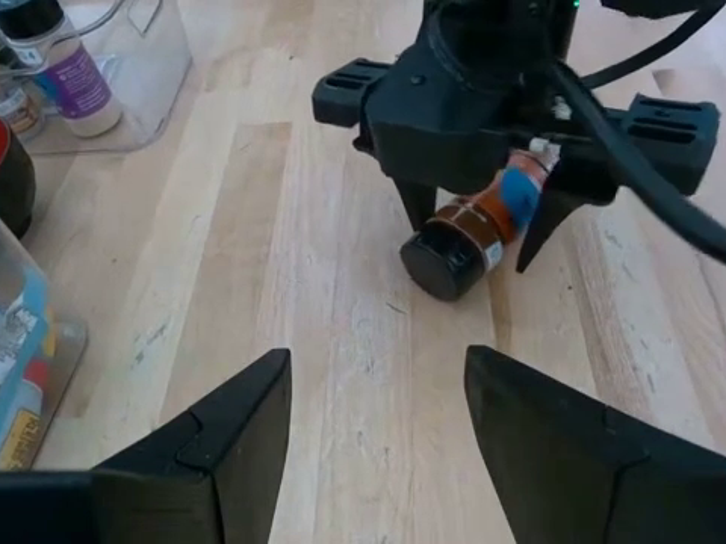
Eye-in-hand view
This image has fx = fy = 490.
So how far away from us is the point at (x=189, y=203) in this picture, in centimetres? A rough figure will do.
36 cm
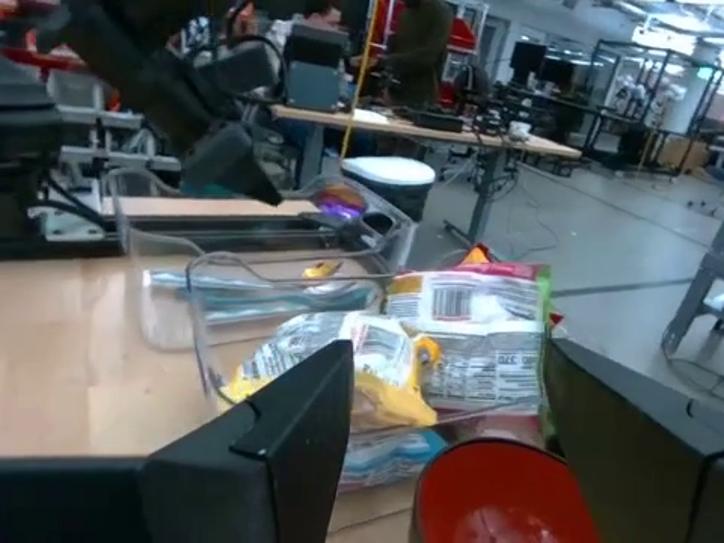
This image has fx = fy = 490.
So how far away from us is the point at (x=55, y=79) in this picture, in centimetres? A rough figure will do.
181 cm
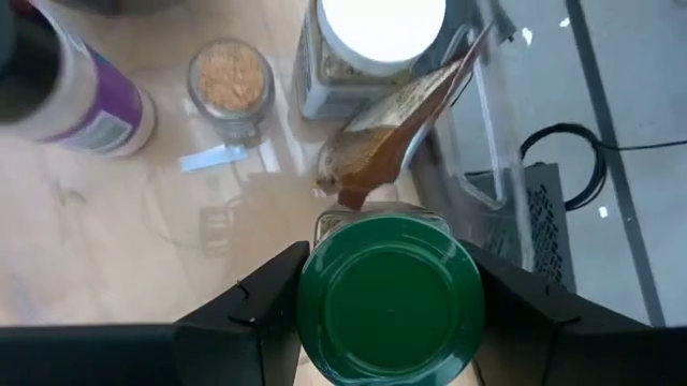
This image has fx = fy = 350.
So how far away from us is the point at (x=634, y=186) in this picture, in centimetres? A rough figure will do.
133 cm
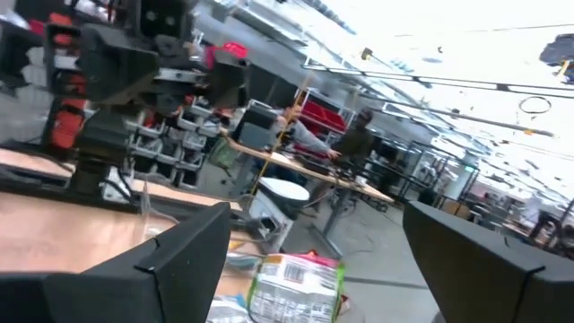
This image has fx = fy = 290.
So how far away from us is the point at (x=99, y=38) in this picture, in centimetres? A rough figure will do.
22 cm
